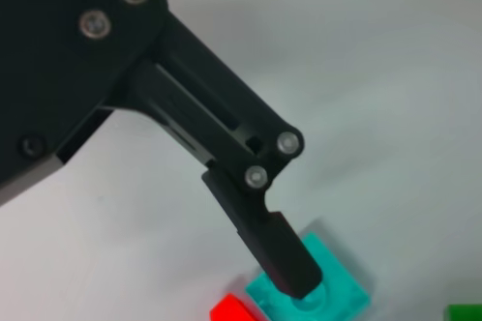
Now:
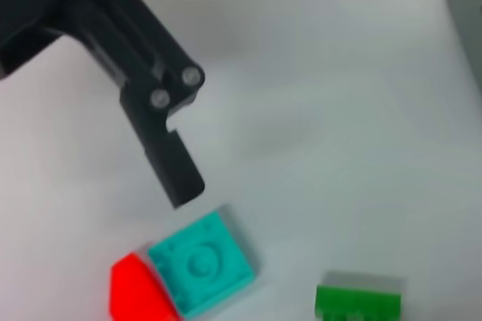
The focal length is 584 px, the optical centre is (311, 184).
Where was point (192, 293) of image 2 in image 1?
out of view
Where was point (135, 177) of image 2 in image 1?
[210, 201]
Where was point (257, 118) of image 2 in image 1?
[335, 114]
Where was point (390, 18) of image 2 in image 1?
out of view
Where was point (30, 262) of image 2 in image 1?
[113, 314]
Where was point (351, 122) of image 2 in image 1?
[444, 103]
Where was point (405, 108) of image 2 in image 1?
out of view
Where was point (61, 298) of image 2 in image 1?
out of view
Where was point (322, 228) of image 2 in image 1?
[434, 232]
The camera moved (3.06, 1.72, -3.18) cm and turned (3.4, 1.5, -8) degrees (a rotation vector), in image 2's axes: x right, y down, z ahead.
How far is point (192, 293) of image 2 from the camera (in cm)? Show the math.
In image 1: out of view, so can't triangulate
Depth ≈ 22.7 cm
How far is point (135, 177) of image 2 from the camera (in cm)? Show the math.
In image 1: (210, 201)
Lens distortion: small
Corrected for the turn = (210, 201) rotated by (-3.4, -1.5, 8) degrees = (190, 220)
Disparity in x = 190 - 135 = 55 px
Pixels from centre = 190 - 311 = -121 px
Depth = (focal length × move right - pixels from centre × move ahead) / disparity = (584 × 3.06 - (-121) × (-3.18)) / 55 = (1787.04 - 384.78) / 55 = 1402.26 / 55 = 25.5 cm
